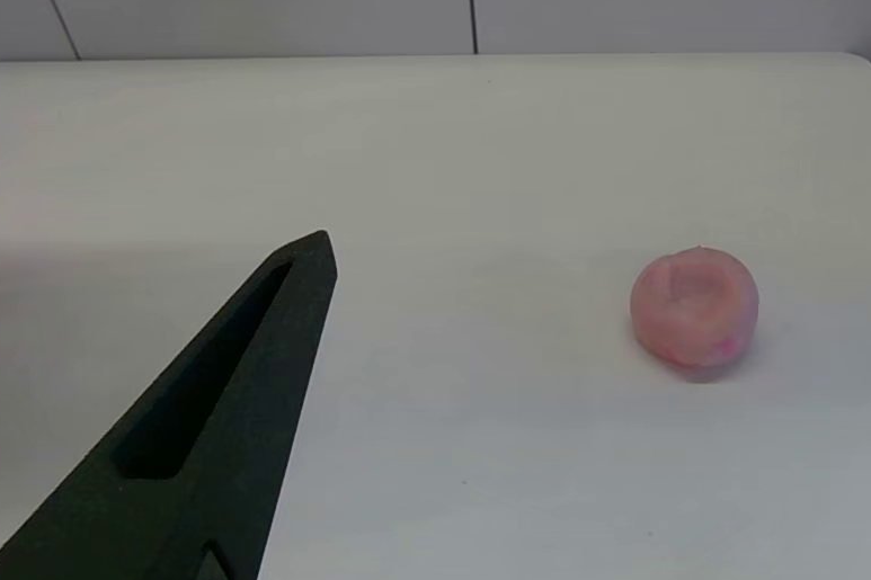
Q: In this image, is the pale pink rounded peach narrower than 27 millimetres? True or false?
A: false
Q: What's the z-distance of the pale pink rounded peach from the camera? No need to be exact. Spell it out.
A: three hundred forty millimetres
